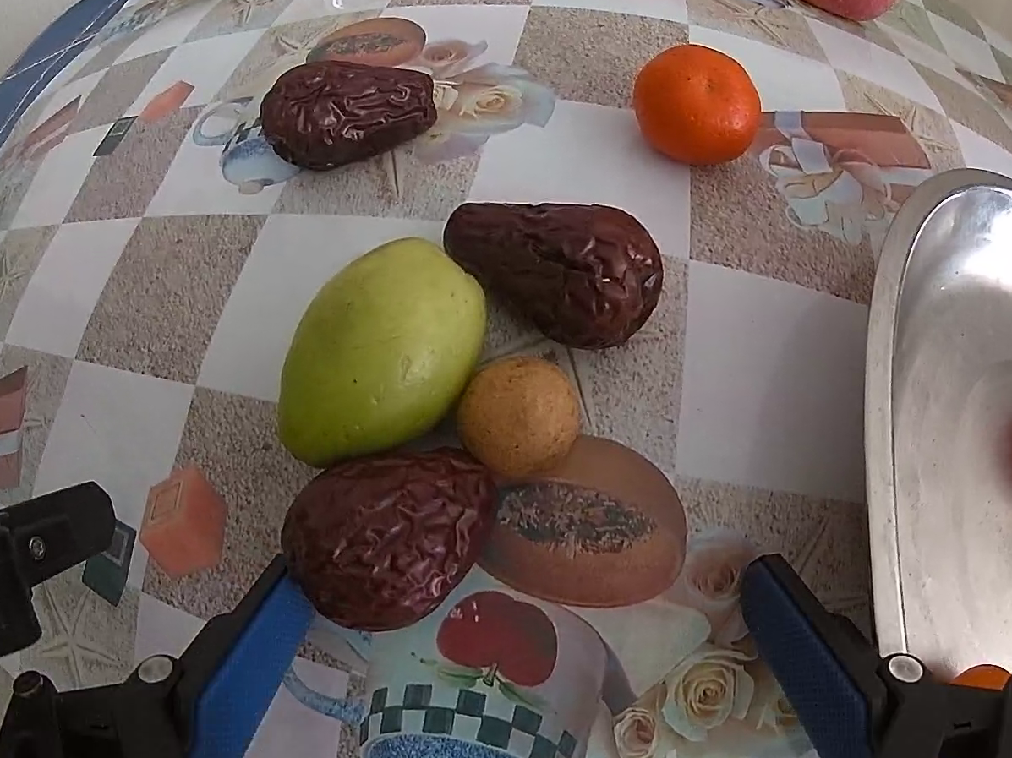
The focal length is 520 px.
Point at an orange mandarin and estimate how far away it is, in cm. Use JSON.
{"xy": [697, 102], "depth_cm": 12.1}
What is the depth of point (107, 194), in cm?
15.6
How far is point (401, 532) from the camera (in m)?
0.089
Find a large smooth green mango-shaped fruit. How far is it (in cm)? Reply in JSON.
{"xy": [380, 363], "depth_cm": 9.4}
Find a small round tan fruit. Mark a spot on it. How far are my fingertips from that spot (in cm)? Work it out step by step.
Where the fingertips would meet: at (529, 555), depth ≈ 12.9 cm
Small round tan fruit: at (518, 414), depth ≈ 10.1 cm
Ahead = object depth − fingertip depth = 10.1 − 12.9 = -2.8 cm
Right of the fingertips ≈ -0.2 cm
Down from the fingertips ≈ -3.6 cm
Straight-line distance = √(ahead² + right² + down²) = √((-2.8)² + (-0.2)² + (-3.6)²) = 4.6 cm
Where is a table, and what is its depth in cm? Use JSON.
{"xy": [765, 357], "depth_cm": 12.7}
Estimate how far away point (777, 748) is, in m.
0.097
